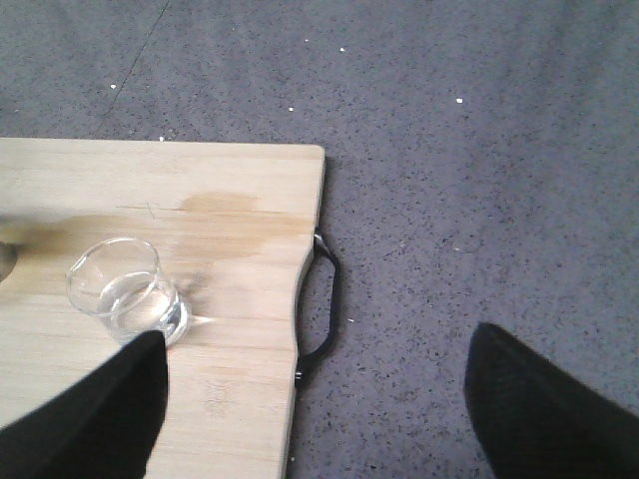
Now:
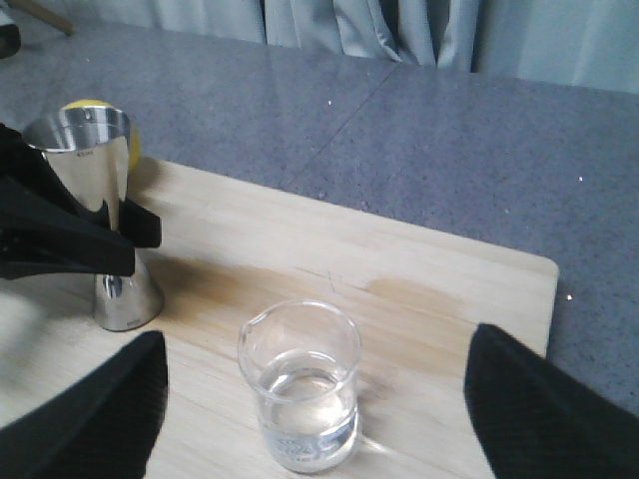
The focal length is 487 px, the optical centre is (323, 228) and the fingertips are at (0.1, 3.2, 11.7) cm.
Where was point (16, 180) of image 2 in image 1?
out of view
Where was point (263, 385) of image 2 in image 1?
[103, 310]
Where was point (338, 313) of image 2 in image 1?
[137, 241]
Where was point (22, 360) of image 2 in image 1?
out of view
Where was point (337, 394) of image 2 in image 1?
[164, 293]
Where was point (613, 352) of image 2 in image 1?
[367, 202]
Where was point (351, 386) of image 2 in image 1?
[170, 285]
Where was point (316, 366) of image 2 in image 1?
[143, 280]
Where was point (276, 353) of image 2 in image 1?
[105, 283]
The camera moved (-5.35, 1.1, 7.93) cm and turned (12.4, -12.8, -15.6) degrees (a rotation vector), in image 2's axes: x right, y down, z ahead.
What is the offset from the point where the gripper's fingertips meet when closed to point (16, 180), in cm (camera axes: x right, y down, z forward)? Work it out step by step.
In image 1: out of view, so can't triangulate
Depth ≈ 26.9 cm
Right of the camera ≈ -16.7 cm
Down from the camera ≈ -2.7 cm
From the fingertips = (right, down, depth) - fingertips = (-16.7, -2.7, 26.9) - (0.1, 3.2, 11.7) = (-16.8, -5.9, 15.2) cm
Between the fingers? no
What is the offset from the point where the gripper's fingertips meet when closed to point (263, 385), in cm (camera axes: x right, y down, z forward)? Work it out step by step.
In image 1: (103, 310)
Lens distortion: small
Without the rotation = (103, 310) rotated by (-12.4, 12.8, 15.6) degrees = (189, 365)
Parallax in x = 189 - 263 = -74 px
Pixels from centre = 189 - 323 = -134 px
Depth = (focal length · move right - pixels from centre · move ahead) / parallax = (487 · (-5.35) - (-134) · 7.93) / (-74) = (-2605.45 - (-1062.62)) / (-74) = -1542.83 / (-74) = 20.8 cm
Right of the camera = (x - centre x) · depth / focal length = (263 - 323) · 20.8 / 487 = -2.6 cm
Down from the camera = (y - centre y) · depth / focal length = (385 - 228) · 20.8 / 487 = 6.7 cm
From the fingertips = (right, down, depth) - fingertips = (-2.6, 6.7, 20.8) - (0.1, 3.2, 11.7) = (-2.7, 3.5, 9.1) cm
Between the fingers? no
